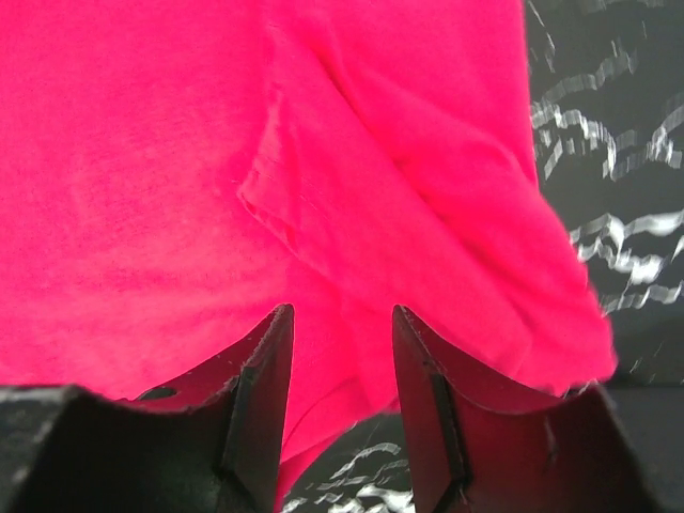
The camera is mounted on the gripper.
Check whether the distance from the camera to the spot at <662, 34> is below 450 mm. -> yes
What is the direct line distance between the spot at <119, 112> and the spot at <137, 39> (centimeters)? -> Just about 3.0 cm.
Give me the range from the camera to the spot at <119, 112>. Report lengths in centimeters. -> I'd say 17.0 cm.
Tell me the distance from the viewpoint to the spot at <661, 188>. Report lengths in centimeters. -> 23.8 cm or so.
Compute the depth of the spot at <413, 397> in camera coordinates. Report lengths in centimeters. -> Around 10.7 cm.
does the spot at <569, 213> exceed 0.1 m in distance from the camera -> yes
